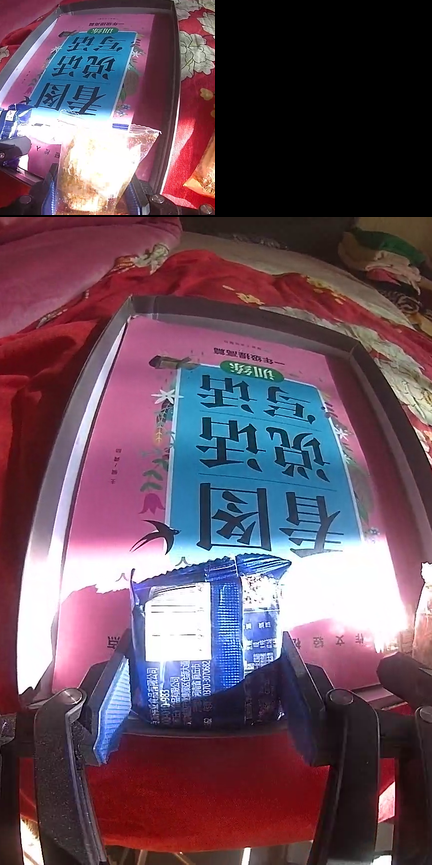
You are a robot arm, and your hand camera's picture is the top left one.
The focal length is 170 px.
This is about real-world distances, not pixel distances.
The straight-line distance between point column 149, row 65 and point column 14, row 138 is 0.16 metres.
Along the camera's viewing axis, the blue packet seen at column 4, row 122 is 0.14 metres out.
The photo places the pink blanket seen at column 18, row 2 at a depth of 0.35 metres.
Of point column 86, row 144 and point column 149, row 65, the more remote from the camera is point column 149, row 65.
The camera depth at point column 14, row 138 is 0.13 metres.
